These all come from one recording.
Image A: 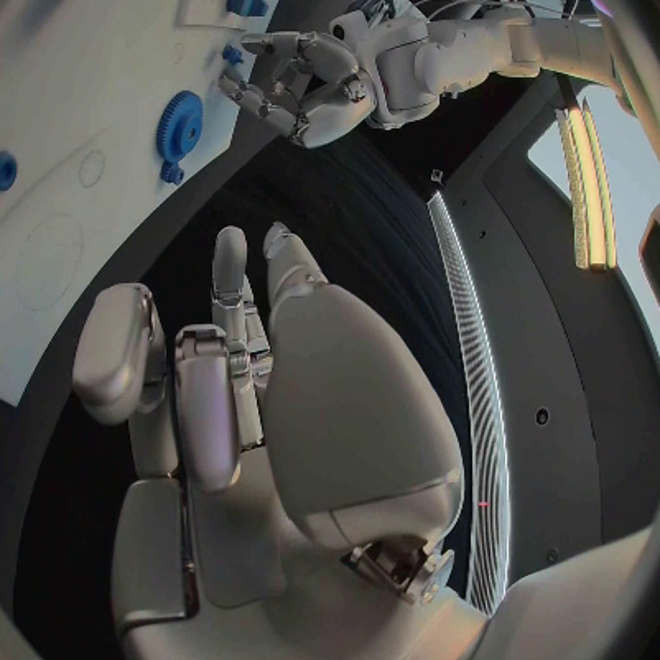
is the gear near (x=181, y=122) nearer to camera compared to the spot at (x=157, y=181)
yes
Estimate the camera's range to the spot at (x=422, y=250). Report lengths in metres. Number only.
1.85
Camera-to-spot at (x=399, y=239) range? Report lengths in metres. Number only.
1.57
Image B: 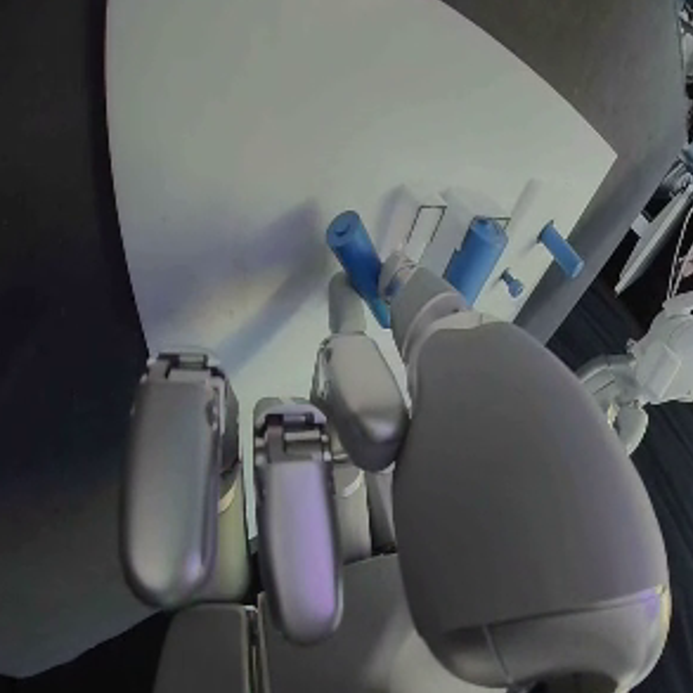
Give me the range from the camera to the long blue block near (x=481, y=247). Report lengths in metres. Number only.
0.15
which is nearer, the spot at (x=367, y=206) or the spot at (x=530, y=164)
spot at (x=367, y=206)
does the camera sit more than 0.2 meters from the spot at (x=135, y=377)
no
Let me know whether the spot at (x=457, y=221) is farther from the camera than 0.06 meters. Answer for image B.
yes
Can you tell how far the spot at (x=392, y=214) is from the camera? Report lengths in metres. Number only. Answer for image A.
1.68
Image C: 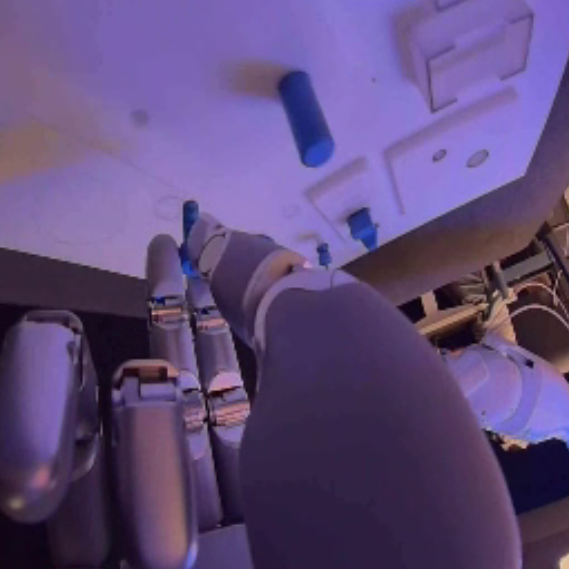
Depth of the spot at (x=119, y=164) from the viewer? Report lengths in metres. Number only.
0.15
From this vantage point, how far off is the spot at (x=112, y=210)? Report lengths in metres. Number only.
0.18
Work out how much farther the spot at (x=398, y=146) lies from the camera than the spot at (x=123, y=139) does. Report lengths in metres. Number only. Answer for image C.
0.08
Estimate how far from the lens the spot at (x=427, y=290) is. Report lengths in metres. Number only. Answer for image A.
1.62
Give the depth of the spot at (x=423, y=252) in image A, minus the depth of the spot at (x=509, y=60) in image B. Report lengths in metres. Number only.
1.76
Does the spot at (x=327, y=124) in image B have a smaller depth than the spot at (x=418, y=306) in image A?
yes
